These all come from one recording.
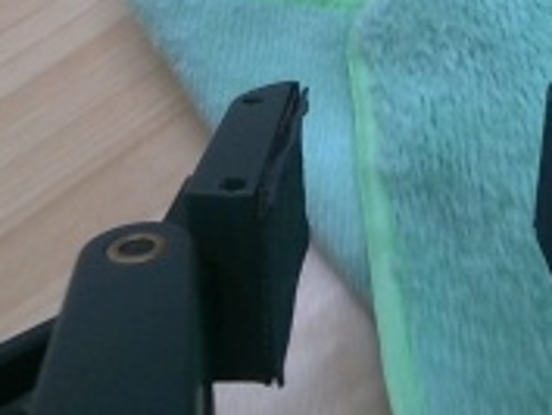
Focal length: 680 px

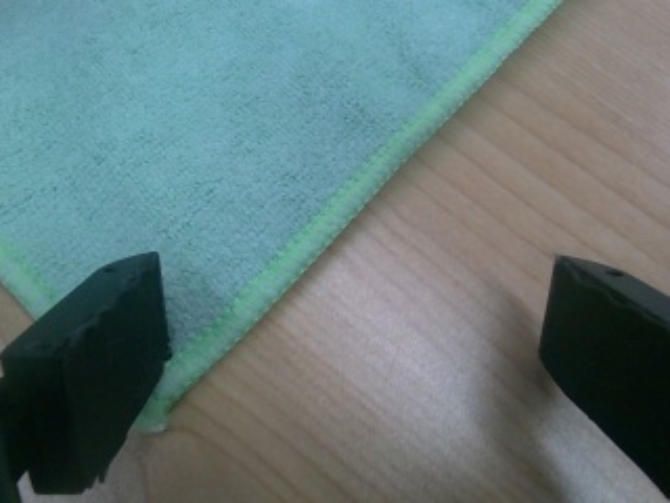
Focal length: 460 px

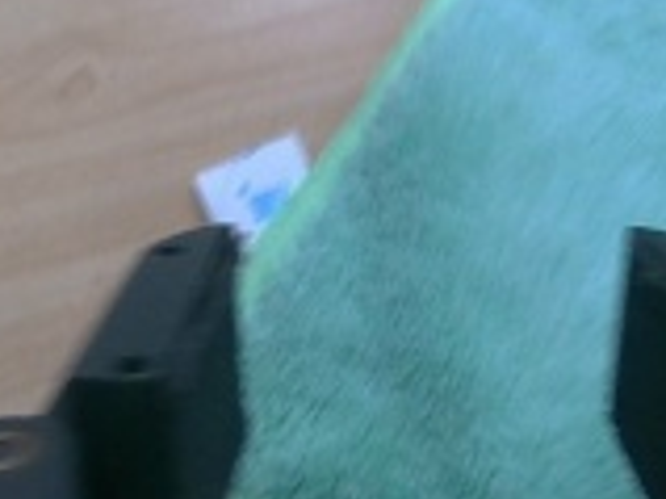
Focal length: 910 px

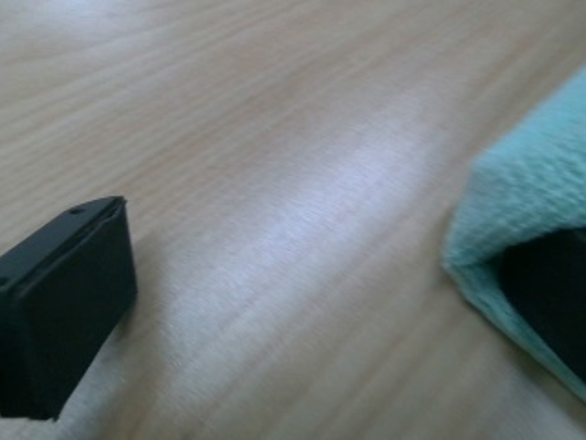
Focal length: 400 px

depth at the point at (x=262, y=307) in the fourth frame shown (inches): 3.8
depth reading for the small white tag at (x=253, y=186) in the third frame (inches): 6.7
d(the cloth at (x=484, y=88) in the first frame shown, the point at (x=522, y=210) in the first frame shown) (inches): 1.3
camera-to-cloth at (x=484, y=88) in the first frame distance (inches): 6.2
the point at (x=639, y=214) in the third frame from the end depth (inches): 4.8
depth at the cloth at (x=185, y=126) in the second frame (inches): 4.9
